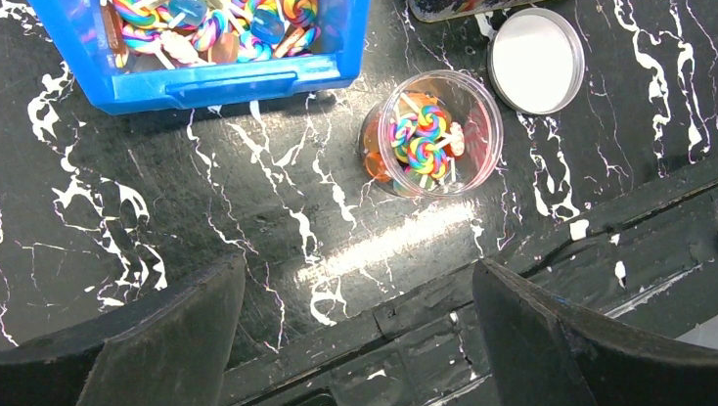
The camera is separated from the surface at x=120, y=386 by 0.074 m.
The distance from the camera to the surface at x=579, y=236 is 0.371 m.
Depth-wise, of the surface at x=439, y=335 and the surface at x=187, y=233, the nearer is the surface at x=187, y=233.
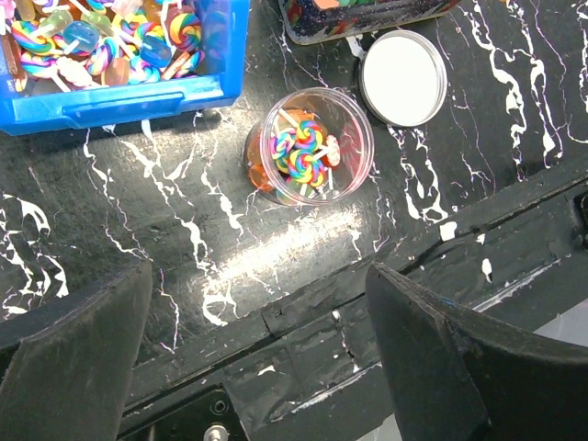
The camera is separated from the surface at x=396, y=258 by 0.378 m.
The distance from the camera to the surface at x=319, y=244 is 0.347 m.
Depth-wise, of the surface at x=543, y=204 and the surface at x=380, y=97, the nearer is the surface at x=380, y=97.
